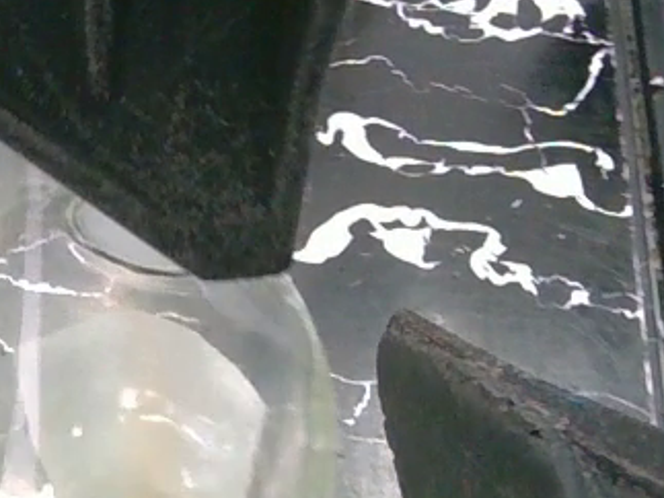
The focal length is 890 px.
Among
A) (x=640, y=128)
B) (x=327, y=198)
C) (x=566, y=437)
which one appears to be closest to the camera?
(x=566, y=437)

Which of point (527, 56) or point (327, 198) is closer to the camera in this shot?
point (327, 198)

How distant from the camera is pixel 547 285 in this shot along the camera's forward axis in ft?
1.099

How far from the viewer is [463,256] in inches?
13.21

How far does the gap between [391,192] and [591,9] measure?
0.121 meters

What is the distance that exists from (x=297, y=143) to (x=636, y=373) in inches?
9.89

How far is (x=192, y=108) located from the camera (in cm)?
9.4

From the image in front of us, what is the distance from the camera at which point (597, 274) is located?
13.34 inches

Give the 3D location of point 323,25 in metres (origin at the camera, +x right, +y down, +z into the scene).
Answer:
(-0.001, -0.022, 0.089)

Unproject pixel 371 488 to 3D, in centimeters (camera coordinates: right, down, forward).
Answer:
(1.1, 7.7, 29.7)

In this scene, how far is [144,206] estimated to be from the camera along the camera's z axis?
3.98 inches

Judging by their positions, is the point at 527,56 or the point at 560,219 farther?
the point at 527,56

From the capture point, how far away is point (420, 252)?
13.15 inches

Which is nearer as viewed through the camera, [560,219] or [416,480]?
[416,480]

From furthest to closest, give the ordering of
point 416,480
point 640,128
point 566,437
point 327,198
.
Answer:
1. point 640,128
2. point 327,198
3. point 416,480
4. point 566,437

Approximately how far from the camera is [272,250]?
0.111 m

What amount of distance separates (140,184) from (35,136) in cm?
1.4

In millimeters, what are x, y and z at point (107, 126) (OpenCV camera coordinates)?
(-24, -13, 93)

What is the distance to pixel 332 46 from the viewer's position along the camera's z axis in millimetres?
92

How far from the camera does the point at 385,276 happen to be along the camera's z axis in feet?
1.077

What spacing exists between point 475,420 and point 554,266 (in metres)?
0.231

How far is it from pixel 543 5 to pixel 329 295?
0.158m

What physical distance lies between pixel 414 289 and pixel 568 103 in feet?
0.331
